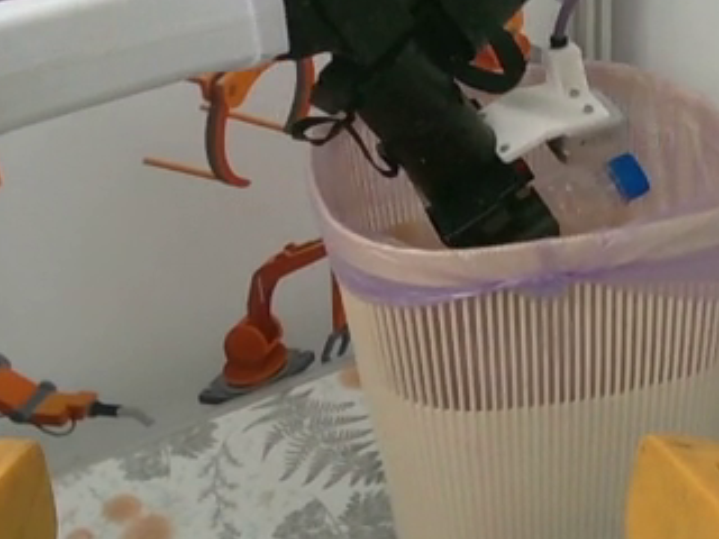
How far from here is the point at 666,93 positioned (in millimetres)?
583

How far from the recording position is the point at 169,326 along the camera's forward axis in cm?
84.3

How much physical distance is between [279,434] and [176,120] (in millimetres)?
286

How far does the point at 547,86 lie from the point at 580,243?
0.15m

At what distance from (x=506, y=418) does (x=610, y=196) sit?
8.62 inches

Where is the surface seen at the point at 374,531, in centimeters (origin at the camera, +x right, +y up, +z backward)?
(1.0, -19.1, -68.2)

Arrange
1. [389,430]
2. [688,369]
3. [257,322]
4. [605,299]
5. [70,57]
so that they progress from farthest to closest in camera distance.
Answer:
[257,322]
[389,430]
[688,369]
[605,299]
[70,57]

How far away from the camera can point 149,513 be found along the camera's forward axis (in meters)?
0.72

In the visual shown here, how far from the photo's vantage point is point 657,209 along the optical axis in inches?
24.19

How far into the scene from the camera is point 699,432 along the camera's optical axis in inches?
20.35

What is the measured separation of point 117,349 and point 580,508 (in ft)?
1.54

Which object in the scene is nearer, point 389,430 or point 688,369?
point 688,369

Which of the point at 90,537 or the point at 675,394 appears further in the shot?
the point at 90,537

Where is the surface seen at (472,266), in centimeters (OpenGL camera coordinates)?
(5.4, 0.2, -42.8)

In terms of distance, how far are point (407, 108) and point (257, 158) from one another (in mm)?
362

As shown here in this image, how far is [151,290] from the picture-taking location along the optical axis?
81.7 centimetres

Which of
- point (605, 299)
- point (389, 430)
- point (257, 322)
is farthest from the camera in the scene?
point (257, 322)

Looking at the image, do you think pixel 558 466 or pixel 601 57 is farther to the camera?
pixel 601 57

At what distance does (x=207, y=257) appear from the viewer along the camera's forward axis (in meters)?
0.83

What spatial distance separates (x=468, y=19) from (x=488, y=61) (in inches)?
1.98

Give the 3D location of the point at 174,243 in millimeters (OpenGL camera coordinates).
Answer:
(-169, 24, -807)

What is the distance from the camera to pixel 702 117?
1.819ft

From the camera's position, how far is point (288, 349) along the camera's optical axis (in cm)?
91.6
